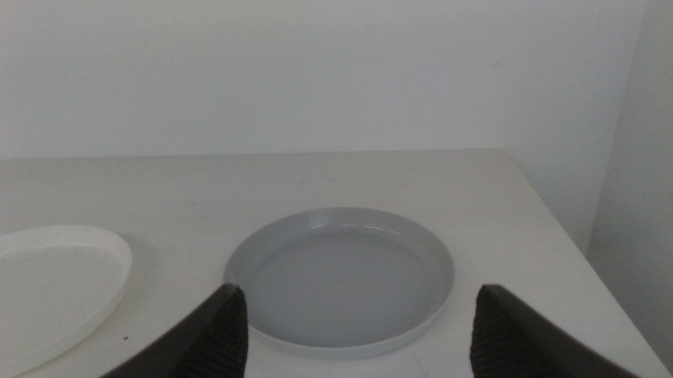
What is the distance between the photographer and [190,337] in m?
0.087

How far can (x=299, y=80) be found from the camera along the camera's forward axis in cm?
61.5

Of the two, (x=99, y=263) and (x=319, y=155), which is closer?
(x=99, y=263)

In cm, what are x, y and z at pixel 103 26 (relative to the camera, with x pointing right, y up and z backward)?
(-28.2, 20.6, -59.6)

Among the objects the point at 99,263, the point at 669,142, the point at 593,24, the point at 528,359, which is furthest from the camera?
the point at 593,24

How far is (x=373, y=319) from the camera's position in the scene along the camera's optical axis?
35.3 centimetres

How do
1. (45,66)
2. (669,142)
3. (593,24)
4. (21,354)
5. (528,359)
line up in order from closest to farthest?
(528,359)
(21,354)
(669,142)
(593,24)
(45,66)

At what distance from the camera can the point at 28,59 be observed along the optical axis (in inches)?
24.43

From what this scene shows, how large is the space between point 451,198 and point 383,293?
18.5cm

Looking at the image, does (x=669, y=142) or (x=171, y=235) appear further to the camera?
(x=669, y=142)

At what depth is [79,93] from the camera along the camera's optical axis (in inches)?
25.18

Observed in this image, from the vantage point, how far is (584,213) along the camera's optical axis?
682 millimetres

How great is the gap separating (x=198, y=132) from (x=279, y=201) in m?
0.196

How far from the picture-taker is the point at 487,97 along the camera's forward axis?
2.019ft

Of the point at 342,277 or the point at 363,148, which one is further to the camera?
the point at 363,148

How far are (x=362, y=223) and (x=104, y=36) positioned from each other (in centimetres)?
41.2

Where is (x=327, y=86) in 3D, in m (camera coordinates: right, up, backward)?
(-0.003, 0.136, -0.617)

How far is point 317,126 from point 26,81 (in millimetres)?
391

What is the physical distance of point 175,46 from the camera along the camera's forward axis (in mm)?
603

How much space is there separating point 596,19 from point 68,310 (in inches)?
24.99

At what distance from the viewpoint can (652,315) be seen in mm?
537

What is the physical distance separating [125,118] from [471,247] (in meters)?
0.487

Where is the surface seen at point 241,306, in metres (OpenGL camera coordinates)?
(-0.020, -0.026, -0.109)
